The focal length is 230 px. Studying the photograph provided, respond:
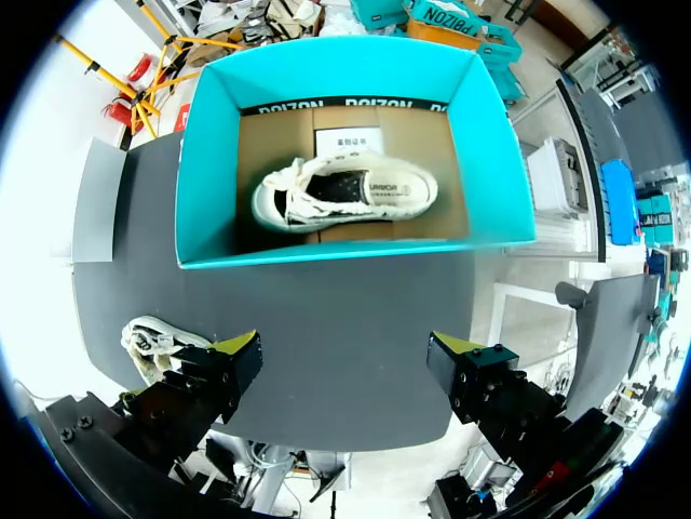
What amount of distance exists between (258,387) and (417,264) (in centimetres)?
35.7

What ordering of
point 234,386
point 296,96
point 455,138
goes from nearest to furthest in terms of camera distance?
point 234,386 → point 296,96 → point 455,138

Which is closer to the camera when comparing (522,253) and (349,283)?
(349,283)

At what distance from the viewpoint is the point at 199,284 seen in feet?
1.137

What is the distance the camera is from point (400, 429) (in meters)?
0.356

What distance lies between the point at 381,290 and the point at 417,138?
26.3 centimetres

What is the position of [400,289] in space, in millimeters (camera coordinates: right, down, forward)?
(83, 50, 350)

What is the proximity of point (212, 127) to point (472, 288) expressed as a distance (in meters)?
0.484

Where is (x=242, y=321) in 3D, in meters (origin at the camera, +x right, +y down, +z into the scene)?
(-0.177, 0.109, 0.348)

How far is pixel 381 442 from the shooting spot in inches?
14.05

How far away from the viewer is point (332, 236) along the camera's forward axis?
34.7 centimetres

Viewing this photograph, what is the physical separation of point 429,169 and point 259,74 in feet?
1.024

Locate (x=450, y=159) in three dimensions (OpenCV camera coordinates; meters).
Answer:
(0.181, -0.170, 0.342)

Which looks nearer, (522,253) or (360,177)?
(360,177)

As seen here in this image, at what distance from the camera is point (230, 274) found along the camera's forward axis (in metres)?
0.347

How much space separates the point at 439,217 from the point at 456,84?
0.774 feet

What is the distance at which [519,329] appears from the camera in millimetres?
864

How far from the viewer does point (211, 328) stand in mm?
347

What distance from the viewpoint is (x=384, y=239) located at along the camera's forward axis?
34.8 cm

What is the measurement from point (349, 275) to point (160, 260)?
379 mm

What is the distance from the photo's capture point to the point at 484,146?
261 millimetres

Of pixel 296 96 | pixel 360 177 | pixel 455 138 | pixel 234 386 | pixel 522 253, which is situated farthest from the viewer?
pixel 522 253

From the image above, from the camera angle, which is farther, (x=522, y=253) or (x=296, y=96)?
(x=522, y=253)
